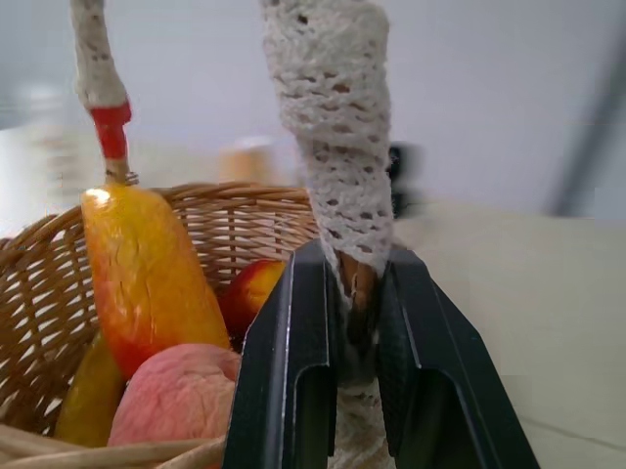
Depth to the small red-yellow fruit located at (256, 294), please.

9.4 inches

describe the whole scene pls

A woven wicker basket holding several fruit-like items in yellow, orange, red and pink sits on a pale surface. Dark gripper jaws are around the part of its handle wrapped in white openwork cloth. The background is a light grey wall with a few blurry objects.

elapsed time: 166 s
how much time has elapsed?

166 s

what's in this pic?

A dark gripper is closed around a basket handle wrapped in white lacy fabric, with colorful fruit in the wicker basket behind it.

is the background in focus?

No, the background is quite blurry.

Tell which is farther away: the spot at (155, 419) or the cloth-wrapped handle located at (328, 117).

the spot at (155, 419)

How far away does the orange-yellow mango located at (148, 275) sit from the point where this was shot?

7.1 inches

